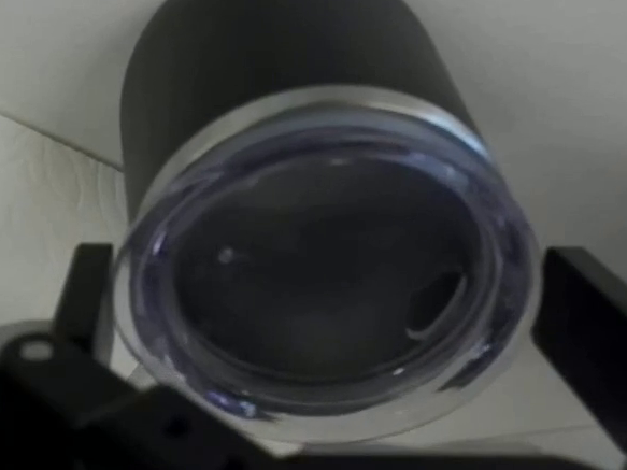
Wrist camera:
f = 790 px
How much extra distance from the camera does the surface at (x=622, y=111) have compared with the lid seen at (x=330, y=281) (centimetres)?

The distance from the camera to the surface at (x=622, y=111) exceeds that to the lid seen at (x=330, y=281) by 13 cm.

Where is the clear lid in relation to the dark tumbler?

on top of the tumbler

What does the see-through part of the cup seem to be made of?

It seems to be made of clear plastic.

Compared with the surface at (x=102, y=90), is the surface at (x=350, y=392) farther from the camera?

No

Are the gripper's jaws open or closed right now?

The gripper is open, with its jaws spread apart.

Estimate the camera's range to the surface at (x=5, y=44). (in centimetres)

By my estimate, the surface at (x=5, y=44) is 24 cm from the camera.

